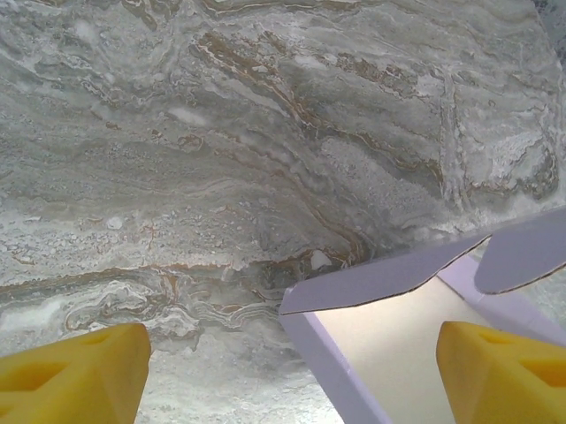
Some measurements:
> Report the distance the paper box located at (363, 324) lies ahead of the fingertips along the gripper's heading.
Looks like 15.0 cm.
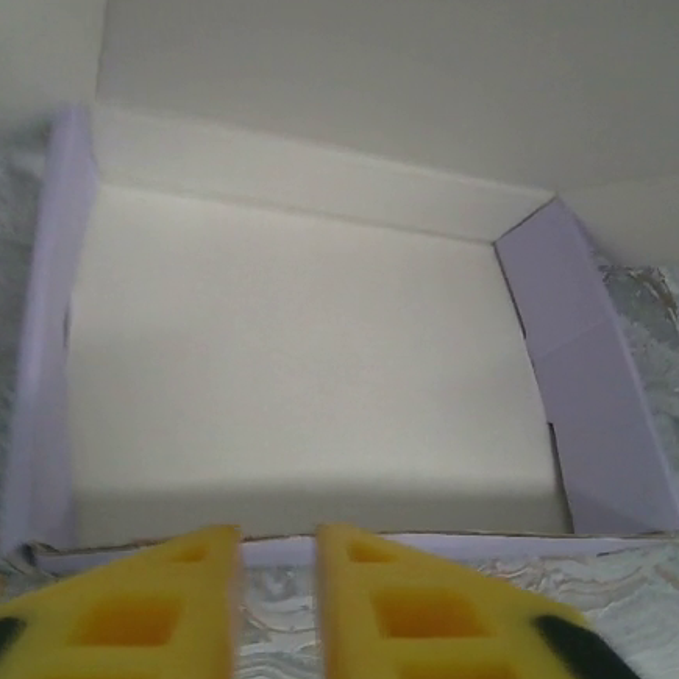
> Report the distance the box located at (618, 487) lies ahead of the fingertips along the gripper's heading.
Looks like 10.4 cm.
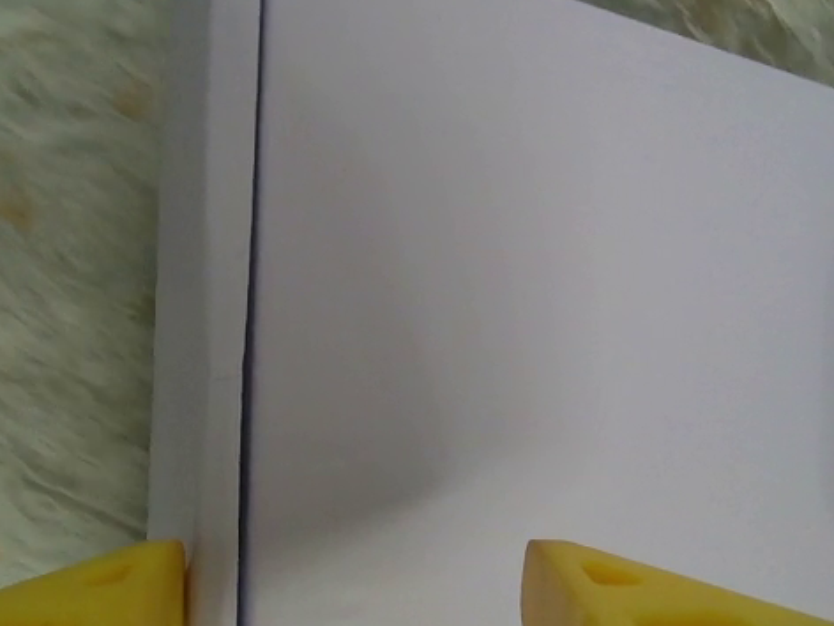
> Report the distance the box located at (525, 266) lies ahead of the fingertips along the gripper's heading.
Looks like 4.0 cm.
